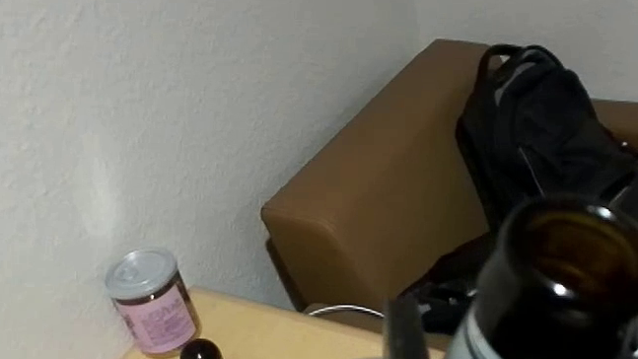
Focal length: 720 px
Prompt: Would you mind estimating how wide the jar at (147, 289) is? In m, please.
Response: 0.080 metres

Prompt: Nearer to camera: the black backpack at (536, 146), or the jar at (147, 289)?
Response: The jar

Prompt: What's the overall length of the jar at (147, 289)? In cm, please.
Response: 13.1 centimetres

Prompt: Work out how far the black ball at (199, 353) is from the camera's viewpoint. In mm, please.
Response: 855 millimetres

